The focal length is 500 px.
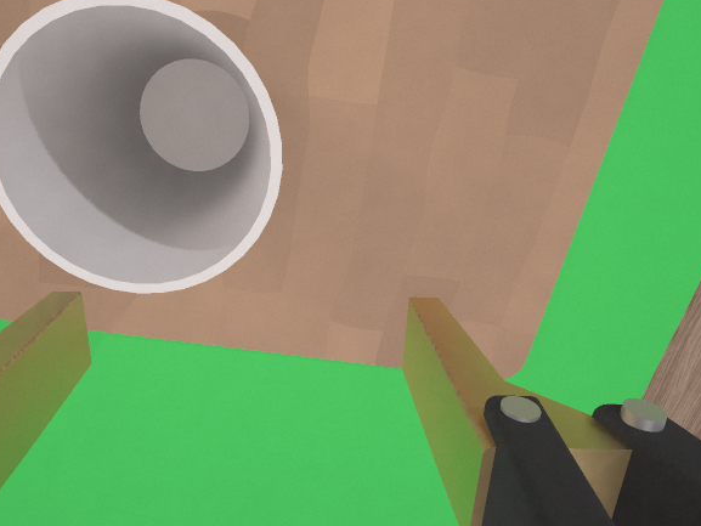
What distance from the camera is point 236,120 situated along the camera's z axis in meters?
0.216

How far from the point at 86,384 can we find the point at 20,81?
19.4 centimetres

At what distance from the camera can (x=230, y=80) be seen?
209mm

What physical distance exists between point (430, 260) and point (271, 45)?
128 millimetres

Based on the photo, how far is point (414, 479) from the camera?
317mm

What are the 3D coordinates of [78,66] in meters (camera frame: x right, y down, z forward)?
(-0.083, -0.060, 0.141)

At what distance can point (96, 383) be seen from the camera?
0.263m

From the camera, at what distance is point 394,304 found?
0.873 ft

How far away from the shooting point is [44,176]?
0.138 meters

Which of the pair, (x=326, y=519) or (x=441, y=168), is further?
(x=326, y=519)

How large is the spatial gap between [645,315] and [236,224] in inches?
9.48

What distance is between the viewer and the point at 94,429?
0.275 meters

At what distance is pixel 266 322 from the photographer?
261mm

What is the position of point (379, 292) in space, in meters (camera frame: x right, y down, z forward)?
(0.014, 0.015, 0.262)

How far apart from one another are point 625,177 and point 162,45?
0.220 meters

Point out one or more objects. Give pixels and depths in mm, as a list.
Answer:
- cup (130, 141): 197 mm
